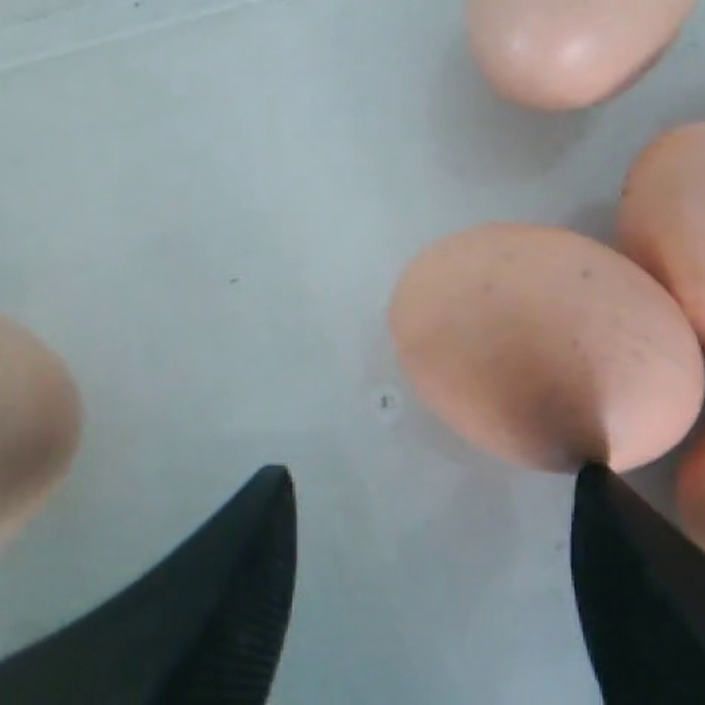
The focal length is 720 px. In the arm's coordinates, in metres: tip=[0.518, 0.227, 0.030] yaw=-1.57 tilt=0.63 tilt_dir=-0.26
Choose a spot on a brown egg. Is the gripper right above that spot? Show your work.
Brown egg: pixel (544, 345)
Spot straight below the gripper: (412, 514)
Error right in the picture ≈ 0.013 m
Error up in the picture ≈ 0.026 m
Picture right, in the arm's axes = (cos(yaw), sin(yaw)) = (cos(-1.57), sin(-1.57)) = (0.001, -1.000)
Picture up, in the arm's axes = (-sin(yaw), cos(yaw)) = (1.000, 0.001)
Move = error right * picture right + error up * picture up = 0.013 * (0.001, -1.000) + 0.026 * (1.000, 0.001) = (0.026, -0.013) m
Target = tip + move = (0.518, 0.227) + (0.026, -0.013) = (0.544, 0.214) m
Length of the move = sqrt(0.026^2 + (-0.013)^2) = 0.029 m
Lined up (within 0.02 m)? 0.029 >= 0.02, so no
